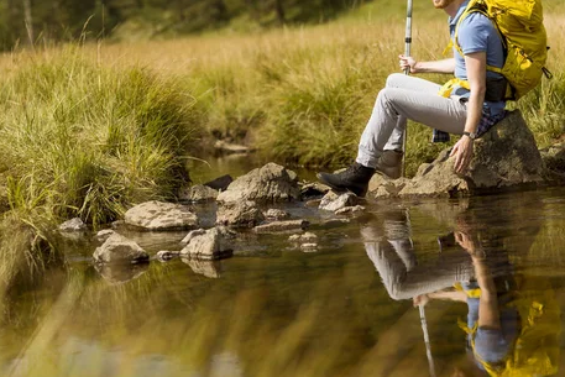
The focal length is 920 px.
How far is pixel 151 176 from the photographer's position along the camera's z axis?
7.07 meters

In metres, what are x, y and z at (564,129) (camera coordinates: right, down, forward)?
(2.45, -0.52, 7.90)

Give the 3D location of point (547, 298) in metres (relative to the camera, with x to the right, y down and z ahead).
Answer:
(1.16, 0.48, 3.99)

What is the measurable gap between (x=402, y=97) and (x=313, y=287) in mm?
2457

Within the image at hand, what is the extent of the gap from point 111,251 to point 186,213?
1.10m

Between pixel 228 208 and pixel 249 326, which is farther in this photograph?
pixel 228 208

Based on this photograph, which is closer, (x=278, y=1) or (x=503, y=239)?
(x=503, y=239)

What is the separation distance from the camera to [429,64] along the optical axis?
671cm

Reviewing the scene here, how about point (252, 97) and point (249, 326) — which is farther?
point (252, 97)

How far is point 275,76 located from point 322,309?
7.37 metres

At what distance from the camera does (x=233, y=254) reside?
5.29 metres

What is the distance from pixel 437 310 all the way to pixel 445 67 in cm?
312

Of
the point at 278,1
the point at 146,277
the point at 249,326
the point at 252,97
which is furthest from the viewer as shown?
the point at 278,1

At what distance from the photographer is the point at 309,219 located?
6324mm

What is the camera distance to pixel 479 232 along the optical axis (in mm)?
5454

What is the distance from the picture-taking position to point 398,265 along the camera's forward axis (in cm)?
480

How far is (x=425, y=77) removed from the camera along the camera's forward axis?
8.48 metres

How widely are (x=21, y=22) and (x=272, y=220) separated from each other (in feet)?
116

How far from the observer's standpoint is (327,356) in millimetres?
3396

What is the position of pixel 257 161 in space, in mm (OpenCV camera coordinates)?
(-265, -292, 9817)

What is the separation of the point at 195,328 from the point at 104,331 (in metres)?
0.38

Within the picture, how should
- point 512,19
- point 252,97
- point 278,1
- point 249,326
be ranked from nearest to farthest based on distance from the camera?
1. point 249,326
2. point 512,19
3. point 252,97
4. point 278,1

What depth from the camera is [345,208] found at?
647 centimetres
